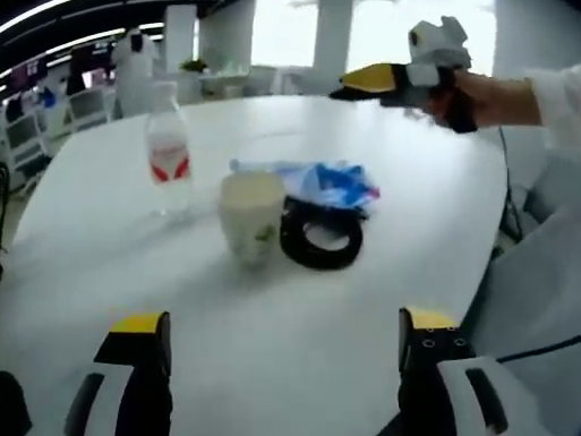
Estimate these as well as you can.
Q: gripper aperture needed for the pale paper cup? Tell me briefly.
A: Looks like 5.3 cm.
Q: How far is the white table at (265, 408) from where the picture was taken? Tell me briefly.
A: 13.2 cm or so.
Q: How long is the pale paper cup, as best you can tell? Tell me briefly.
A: close to 9.7 cm
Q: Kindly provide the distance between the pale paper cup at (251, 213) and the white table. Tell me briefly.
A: roughly 15.9 cm
